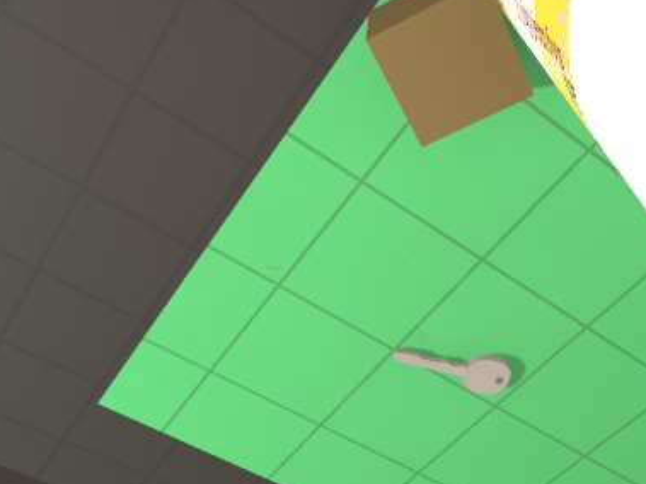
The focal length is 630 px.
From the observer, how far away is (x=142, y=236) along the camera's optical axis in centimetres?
24.1

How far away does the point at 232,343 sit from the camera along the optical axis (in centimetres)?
26.5

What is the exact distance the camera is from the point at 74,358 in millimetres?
277

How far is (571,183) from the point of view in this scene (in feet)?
0.699

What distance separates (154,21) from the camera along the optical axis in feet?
0.651

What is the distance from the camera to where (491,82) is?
0.163 m

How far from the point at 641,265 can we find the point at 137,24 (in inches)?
7.66

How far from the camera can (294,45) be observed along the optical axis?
198mm

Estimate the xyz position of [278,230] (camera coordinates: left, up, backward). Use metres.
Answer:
(0.016, 0.004, -0.234)

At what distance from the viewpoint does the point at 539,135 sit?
205 millimetres

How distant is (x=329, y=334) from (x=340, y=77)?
0.351 feet

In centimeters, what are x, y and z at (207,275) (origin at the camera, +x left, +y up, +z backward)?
(4.4, -1.3, -24.7)
